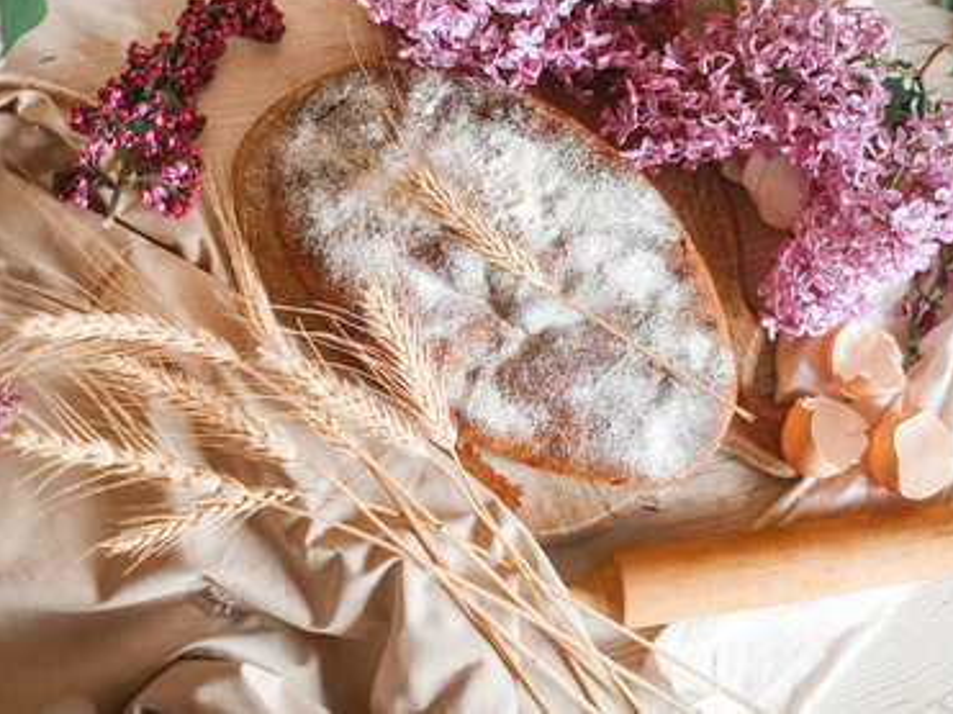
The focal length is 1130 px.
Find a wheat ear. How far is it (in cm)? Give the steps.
Position in the image: (206, 407)
Edge pixels: (104, 360), (301, 458)
Size in the image = sqrt((301 - 104)^2 + (458 - 360)^2) = 220 px
Actual size ≈ 9.5 cm
Distance = focal length * actual size / size in the image = 1130 * 9.5 / 220 = 48.8 cm
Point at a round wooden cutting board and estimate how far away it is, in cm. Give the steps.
Position in the image: (538, 486)
Edge pixels: (235, 193), (779, 425)
Size in the image = sqrt((779 - 235)^2 + (425 - 193)^2) = 591 px
Actual size ≈ 31.5 cm
Distance = focal length * actual size / size in the image = 1130 * 31.5 / 591 = 60.2 cm
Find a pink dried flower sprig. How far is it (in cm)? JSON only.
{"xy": [163, 106], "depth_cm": 57.8}
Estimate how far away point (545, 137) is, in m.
0.575
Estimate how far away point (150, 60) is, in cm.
58.5
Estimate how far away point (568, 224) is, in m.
0.574
